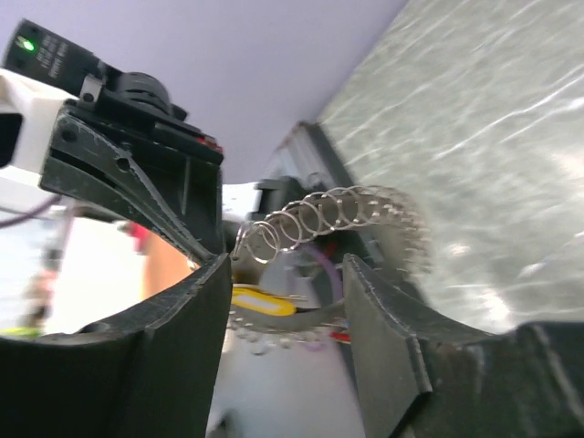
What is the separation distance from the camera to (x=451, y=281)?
42.5 centimetres

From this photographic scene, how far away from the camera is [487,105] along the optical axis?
1.501 ft

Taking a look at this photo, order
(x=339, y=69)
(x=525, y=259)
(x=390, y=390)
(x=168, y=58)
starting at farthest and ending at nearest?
1. (x=339, y=69)
2. (x=168, y=58)
3. (x=525, y=259)
4. (x=390, y=390)

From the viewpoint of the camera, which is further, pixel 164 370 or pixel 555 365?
pixel 164 370

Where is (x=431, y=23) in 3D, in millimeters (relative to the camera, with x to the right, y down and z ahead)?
(218, -318, 583)

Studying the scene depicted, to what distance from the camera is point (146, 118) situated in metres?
0.222

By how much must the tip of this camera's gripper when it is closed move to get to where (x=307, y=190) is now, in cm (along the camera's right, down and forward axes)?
(1.8, -5.9, 38.7)

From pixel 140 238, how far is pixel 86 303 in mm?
381

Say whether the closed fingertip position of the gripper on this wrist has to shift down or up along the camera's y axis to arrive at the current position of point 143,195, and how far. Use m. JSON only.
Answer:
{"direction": "up", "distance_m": 0.031}

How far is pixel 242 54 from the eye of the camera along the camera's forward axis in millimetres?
665

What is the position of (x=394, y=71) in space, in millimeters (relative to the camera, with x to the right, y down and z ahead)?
(166, -251, 616)

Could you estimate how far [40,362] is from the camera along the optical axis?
0.044 metres

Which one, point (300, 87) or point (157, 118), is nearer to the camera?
point (157, 118)

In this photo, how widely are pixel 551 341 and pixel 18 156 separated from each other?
10.45 inches

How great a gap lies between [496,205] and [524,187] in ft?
0.110

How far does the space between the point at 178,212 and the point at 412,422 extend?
0.179 metres

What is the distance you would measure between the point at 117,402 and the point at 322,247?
0.540 meters

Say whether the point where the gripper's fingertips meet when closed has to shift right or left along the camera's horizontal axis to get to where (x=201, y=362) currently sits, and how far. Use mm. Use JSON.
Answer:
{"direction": "left", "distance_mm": 22}

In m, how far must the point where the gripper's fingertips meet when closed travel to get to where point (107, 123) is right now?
0.144

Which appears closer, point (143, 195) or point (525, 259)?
point (143, 195)

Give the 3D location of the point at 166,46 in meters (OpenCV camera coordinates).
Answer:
(-0.231, -0.297, 0.622)

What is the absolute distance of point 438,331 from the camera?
7.1cm

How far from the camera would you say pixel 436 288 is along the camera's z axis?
0.436 m

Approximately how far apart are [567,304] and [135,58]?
0.708 m

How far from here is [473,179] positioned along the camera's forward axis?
442 millimetres

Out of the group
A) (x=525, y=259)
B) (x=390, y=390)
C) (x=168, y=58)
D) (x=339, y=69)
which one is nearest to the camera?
(x=390, y=390)

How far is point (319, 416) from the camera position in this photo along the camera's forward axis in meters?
0.510
